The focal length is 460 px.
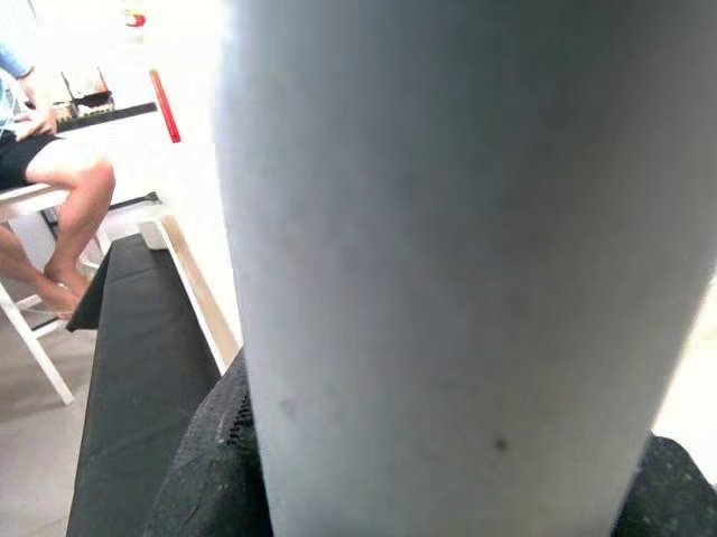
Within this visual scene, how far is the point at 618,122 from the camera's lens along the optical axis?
0.043 m

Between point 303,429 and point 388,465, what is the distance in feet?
0.041

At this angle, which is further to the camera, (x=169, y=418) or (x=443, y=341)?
(x=169, y=418)

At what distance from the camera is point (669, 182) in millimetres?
45

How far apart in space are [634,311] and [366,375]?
3.1 centimetres

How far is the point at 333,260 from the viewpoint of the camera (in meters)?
0.051

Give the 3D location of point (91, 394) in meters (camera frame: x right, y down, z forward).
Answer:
(-0.206, 0.101, 0.347)

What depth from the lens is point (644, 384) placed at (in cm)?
5.4

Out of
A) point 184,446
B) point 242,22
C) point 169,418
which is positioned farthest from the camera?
point 169,418

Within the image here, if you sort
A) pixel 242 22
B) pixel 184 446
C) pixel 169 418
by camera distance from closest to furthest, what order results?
pixel 242 22, pixel 184 446, pixel 169 418

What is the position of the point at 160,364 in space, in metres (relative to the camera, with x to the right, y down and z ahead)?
(-0.159, 0.081, 0.362)

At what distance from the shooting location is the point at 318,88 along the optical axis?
0.046 metres

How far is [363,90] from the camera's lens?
0.044 m

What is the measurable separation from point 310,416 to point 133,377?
1.134ft

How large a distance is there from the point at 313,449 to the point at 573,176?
0.047 meters

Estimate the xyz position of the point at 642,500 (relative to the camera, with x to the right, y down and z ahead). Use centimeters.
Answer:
(4.0, 3.4, 6.5)

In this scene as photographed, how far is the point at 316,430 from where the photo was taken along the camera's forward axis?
6.1 cm

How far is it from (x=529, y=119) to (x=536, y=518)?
0.169ft

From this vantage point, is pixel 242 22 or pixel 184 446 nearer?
pixel 242 22

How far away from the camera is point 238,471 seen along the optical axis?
0.064m

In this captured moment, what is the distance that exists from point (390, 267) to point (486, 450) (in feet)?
0.087

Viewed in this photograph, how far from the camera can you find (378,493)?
0.200 feet

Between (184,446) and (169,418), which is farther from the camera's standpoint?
(169,418)
